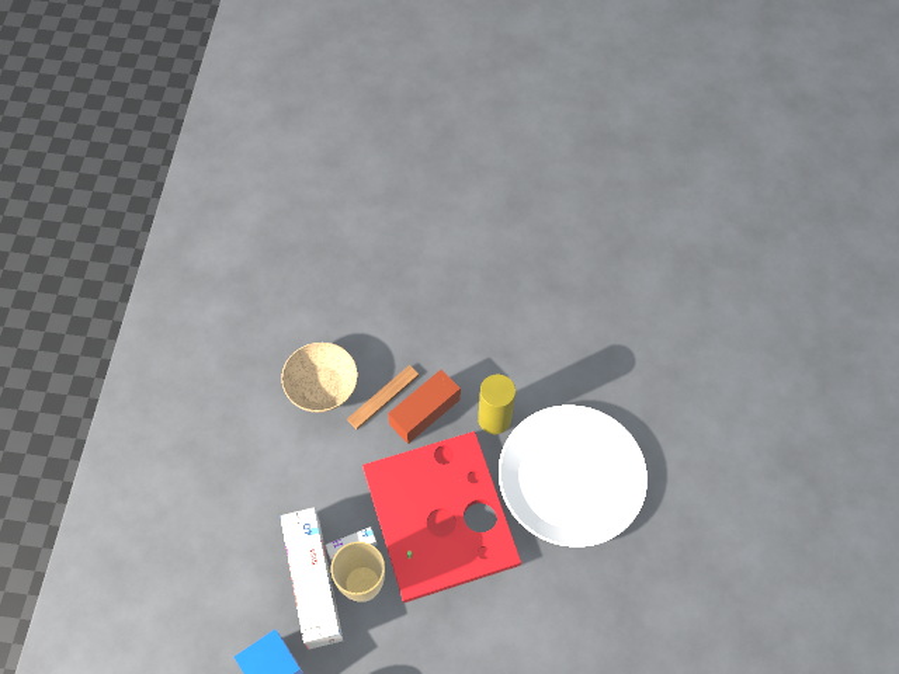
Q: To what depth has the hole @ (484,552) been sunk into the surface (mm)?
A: 4 mm
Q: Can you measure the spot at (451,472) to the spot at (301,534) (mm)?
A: 170 mm
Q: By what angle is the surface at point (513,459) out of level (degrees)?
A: 30 deg
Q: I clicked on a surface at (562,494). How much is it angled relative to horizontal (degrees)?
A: 0 deg
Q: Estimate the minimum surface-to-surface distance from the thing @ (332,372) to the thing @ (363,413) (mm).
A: 16 mm
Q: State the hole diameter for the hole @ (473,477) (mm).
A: 14 mm
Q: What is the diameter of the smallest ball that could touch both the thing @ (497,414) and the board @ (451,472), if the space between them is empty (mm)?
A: 12 mm
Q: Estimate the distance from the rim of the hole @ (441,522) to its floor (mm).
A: 6 mm
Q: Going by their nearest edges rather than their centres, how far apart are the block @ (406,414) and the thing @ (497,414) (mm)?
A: 26 mm
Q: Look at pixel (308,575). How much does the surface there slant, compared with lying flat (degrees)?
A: 0 deg
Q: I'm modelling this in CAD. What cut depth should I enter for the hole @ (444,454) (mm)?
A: 6 mm
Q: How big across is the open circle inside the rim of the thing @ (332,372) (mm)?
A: 80 mm
